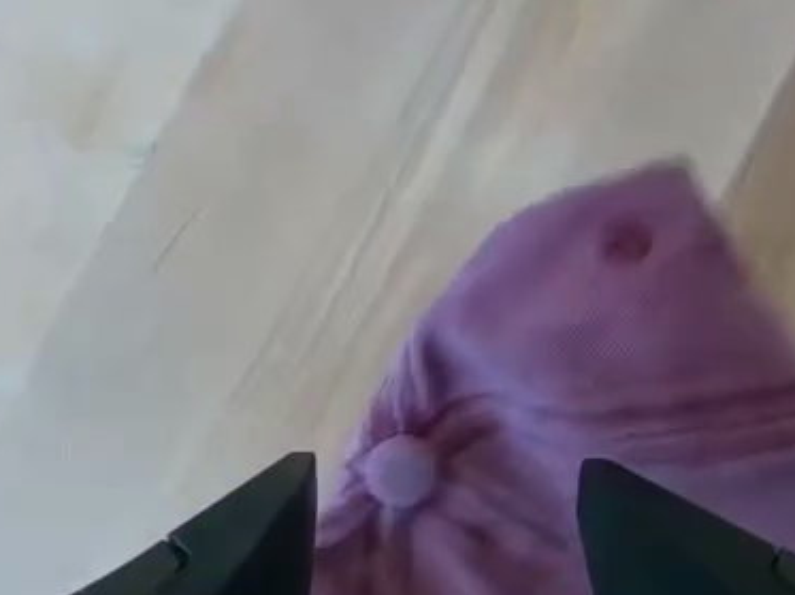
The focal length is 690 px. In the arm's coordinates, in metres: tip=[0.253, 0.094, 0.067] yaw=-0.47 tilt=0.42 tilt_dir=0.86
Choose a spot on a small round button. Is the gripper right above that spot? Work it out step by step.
Small round button: pixel (399, 465)
Where the gripper would land: (424, 469)
Gap right in the picture ≈ -0.005 m
Gap up in the picture ≈ 0.001 m
Picture right, in the arm's axes = (cos(yaw), sin(yaw)) = (cos(-0.47), sin(-0.47)) = (0.892, -0.453)
Picture up, in the arm's axes = (-sin(yaw), cos(yaw)) = (0.453, 0.892)
Move = gap right × picture right + gap up × picture up = -0.005 × (0.892, -0.453) + 0.001 × (0.453, 0.892) = (-0.004, 0.003) m
Goal = tip + move = (0.253, 0.094) + (-0.004, 0.003) = (0.249, 0.097) m
Distance to move = √((-0.004)² + 0.003²) = 0.005 m
Lined up (within 0.02 m)? 0.005 < 0.02, so yes
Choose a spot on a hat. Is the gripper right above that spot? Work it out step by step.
Hat: pixel (563, 391)
Where the gripper would land: (424, 469)
Gap right in the picture ≈ 0.027 m
Gap up in the picture ≈ 0.017 m
Picture right, in the arm's axes = (cos(yaw), sin(yaw)) = (cos(-0.47), sin(-0.47)) = (0.892, -0.453)
Picture up, in the arm's axes = (-sin(yaw), cos(yaw)) = (0.453, 0.892)
Move = gap right × picture right + gap up × picture up = 0.027 × (0.892, -0.453) + 0.017 × (0.453, 0.892) = (0.032, 0.003) m
Goal = tip + move = (0.253, 0.094) + (0.032, 0.003) = (0.285, 0.097) m
Distance to move = √(0.032² + 0.003²) = 0.032 m
Lined up (within 0.02 m)? 0.032 ≥ 0.02, so no
